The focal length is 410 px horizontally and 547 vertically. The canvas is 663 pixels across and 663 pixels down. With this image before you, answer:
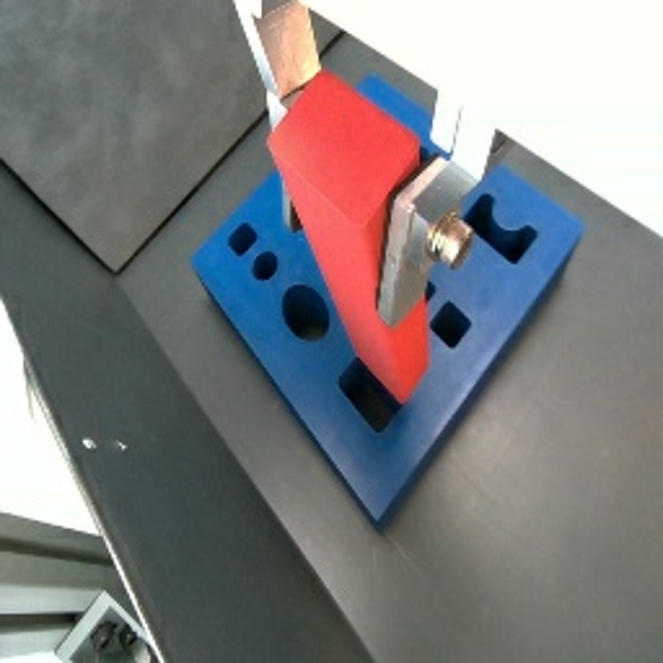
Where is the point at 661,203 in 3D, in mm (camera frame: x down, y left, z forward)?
(-16, -53, 64)

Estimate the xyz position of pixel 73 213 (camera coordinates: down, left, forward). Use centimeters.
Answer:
(-9.1, 25.1, 40.3)

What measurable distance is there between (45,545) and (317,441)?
0.171 meters

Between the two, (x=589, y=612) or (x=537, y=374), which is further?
(x=537, y=374)

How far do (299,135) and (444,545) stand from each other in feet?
0.809

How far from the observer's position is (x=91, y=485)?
0.635 ft

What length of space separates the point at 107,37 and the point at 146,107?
0.057 metres

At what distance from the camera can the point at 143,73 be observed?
417 millimetres

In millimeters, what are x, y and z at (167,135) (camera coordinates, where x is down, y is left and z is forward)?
(-160, 168, 433)

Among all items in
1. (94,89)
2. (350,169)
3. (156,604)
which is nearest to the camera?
(350,169)

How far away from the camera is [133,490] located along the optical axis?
21.3cm

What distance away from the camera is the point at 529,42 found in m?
0.066

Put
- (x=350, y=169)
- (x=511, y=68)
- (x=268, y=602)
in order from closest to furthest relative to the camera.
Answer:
(x=511, y=68), (x=350, y=169), (x=268, y=602)

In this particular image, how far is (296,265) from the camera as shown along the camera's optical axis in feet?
1.098

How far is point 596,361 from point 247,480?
0.932 ft

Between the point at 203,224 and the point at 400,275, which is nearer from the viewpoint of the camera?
the point at 400,275

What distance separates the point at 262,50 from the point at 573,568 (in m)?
0.299

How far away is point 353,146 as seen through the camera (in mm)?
114

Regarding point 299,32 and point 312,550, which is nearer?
point 299,32

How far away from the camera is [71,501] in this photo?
350 mm

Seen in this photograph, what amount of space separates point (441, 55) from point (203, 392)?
12.64 inches

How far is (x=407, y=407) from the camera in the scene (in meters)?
0.276

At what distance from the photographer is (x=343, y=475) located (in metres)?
0.269
